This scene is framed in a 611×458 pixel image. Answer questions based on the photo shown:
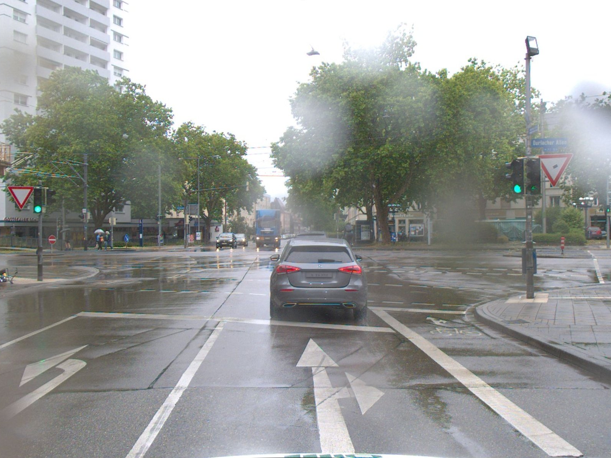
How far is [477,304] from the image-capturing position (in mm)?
14181

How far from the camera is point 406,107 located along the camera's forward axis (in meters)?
52.8

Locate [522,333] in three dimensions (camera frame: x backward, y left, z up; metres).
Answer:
(-9.01, -3.16, -1.45)

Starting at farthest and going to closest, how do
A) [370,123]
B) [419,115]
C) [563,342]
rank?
1. [370,123]
2. [419,115]
3. [563,342]

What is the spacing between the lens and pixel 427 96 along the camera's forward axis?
52.6 meters

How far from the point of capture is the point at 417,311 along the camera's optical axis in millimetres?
12608

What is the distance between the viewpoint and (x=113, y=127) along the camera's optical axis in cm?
7339

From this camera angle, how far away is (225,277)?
1035cm

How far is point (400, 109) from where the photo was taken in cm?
5370

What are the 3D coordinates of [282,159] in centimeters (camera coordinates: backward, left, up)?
(-5828, 215, 628)

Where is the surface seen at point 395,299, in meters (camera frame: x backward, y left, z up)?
(-10.39, -1.52, -1.13)

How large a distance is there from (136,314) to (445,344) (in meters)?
6.35

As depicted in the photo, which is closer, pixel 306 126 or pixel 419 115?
pixel 419 115

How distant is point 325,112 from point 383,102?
5.36m

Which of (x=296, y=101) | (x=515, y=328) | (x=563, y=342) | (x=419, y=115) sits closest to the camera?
(x=563, y=342)

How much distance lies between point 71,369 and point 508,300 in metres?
10.0

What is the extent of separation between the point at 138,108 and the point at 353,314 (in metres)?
72.8

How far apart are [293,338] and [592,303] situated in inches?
246

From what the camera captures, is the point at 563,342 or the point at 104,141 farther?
the point at 104,141

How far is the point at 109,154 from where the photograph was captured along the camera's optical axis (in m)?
70.6

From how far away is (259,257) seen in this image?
1048 cm

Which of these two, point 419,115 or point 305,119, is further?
point 305,119

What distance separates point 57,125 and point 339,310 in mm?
71517
